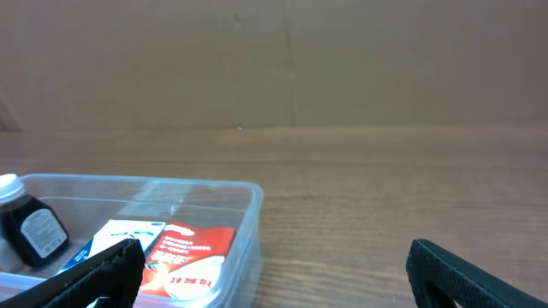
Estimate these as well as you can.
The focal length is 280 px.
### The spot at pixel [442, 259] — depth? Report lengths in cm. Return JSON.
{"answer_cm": 7.5}

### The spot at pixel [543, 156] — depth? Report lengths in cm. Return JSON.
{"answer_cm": 42.4}

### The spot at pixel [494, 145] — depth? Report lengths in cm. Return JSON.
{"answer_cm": 47.0}

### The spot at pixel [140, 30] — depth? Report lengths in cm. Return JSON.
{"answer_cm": 59.9}

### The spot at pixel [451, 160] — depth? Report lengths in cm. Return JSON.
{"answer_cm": 44.6}

